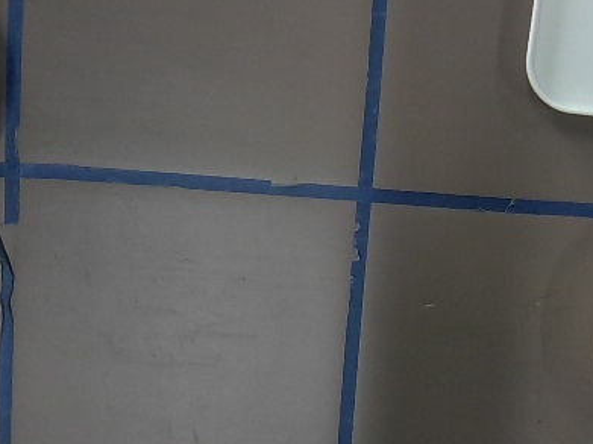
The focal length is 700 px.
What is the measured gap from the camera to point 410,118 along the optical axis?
467mm

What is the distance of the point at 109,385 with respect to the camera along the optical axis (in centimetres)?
50.5

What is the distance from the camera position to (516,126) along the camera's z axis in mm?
461

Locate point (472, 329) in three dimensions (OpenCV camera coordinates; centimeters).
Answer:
(12.1, 7.5, 47.8)

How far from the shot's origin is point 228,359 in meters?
0.495

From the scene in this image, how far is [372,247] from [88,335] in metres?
0.205

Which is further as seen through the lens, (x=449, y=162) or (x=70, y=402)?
(x=70, y=402)

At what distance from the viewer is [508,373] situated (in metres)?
0.479

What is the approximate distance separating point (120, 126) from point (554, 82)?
0.955ft

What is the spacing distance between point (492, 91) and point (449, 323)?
161 millimetres

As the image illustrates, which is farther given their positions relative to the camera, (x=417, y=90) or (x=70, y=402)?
(x=70, y=402)

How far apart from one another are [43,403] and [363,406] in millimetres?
223

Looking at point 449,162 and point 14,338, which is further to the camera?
point 14,338

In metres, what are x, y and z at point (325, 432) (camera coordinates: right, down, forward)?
(0.020, 0.148, 0.495)

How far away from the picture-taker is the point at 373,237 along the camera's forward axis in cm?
47.7

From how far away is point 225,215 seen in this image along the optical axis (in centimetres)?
48.5

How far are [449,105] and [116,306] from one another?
0.874 feet

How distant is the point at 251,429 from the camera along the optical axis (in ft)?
1.638

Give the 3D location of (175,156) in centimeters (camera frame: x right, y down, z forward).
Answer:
(-8.1, -4.4, 48.4)

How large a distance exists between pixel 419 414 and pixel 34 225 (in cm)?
29.5

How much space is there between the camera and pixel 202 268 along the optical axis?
1.608 ft
